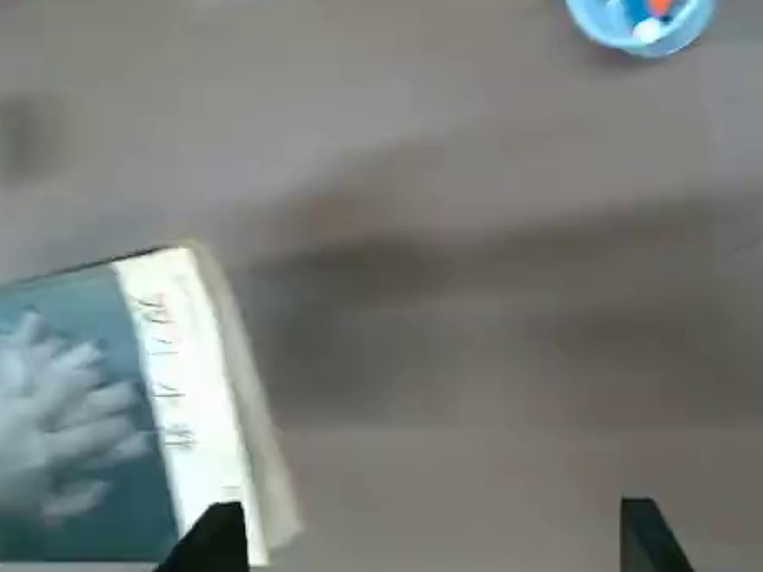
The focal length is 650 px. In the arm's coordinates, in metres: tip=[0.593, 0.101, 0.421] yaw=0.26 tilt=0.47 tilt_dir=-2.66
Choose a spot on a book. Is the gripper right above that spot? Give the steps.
Book: pixel (159, 309)
Spot straight below the gripper: (697, 245)
Error right in the image ≈ -0.235 m
Error up in the image ≈ -0.005 m
Image right, in the arm's axes = (cos(yaw), sin(yaw)) = (cos(0.26), sin(0.26)) = (0.966, 0.257)
Image up, in the arm's axes = (-sin(yaw), cos(yaw)) = (-0.257, 0.966)
Move = error right × image right + error up × image up = -0.235 × (0.966, 0.257) + (-0.005) × (-0.257, 0.966) = (-0.226, -0.065) m
New position = tip + move = (0.593, 0.101) + (-0.226, -0.065) = (0.367, 0.036) m
Length of the move = √((-0.226)² + (-0.065)²) = 0.235 m
Lined up (within 0.02 m)? 0.235 ≥ 0.02, so no
